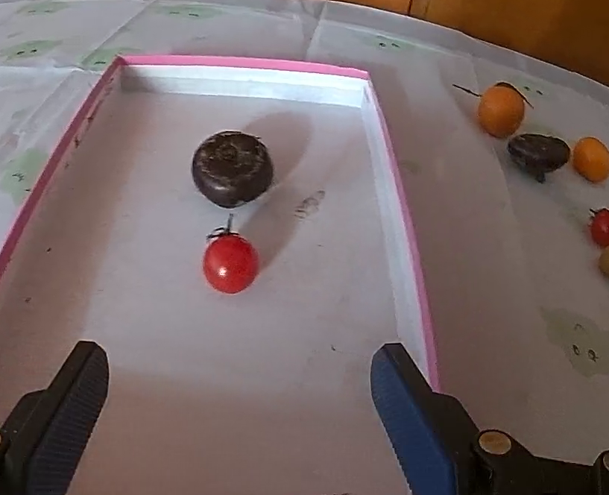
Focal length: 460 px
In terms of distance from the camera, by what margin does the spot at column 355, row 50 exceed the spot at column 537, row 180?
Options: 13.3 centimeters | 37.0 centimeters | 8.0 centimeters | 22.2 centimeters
8.0 centimeters
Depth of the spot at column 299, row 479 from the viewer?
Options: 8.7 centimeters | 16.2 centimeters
16.2 centimeters
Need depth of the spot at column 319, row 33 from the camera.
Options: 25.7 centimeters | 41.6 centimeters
41.6 centimeters
